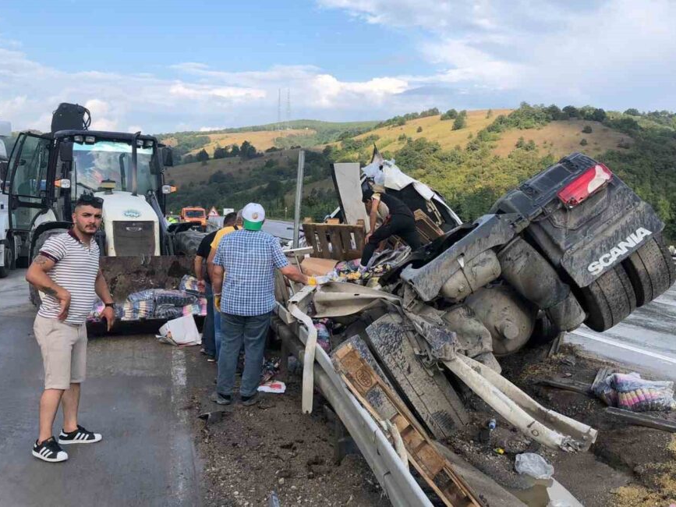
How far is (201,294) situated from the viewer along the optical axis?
26.8 ft

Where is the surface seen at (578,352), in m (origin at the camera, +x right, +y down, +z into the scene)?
(2.62, 1.08, 6.69)

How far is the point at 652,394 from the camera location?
4.78 meters

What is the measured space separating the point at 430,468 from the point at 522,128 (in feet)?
217

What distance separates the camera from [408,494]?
9.43ft

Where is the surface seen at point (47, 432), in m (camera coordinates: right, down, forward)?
(-2.01, 1.24, 4.42)

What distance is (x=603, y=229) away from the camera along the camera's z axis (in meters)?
4.45

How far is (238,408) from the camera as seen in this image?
5.40 metres

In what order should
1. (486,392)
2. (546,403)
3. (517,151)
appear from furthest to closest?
(517,151) > (546,403) > (486,392)

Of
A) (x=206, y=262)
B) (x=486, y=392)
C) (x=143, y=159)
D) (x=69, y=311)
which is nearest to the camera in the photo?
(x=486, y=392)

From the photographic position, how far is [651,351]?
744 cm

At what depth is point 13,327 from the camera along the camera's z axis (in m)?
8.52

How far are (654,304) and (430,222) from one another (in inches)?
231

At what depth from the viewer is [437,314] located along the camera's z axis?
4518 millimetres

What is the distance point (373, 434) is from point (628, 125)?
62.7 metres

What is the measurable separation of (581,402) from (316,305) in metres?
2.38

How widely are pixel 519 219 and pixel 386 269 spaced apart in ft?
4.76

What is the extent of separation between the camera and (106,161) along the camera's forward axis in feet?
34.3

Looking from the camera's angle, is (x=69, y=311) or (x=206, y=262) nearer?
(x=69, y=311)

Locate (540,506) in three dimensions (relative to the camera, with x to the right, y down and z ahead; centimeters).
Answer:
(122, 152, 369)

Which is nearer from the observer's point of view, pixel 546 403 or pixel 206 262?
pixel 546 403

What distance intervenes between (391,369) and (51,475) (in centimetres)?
236

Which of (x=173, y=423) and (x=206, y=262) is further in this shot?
(x=206, y=262)
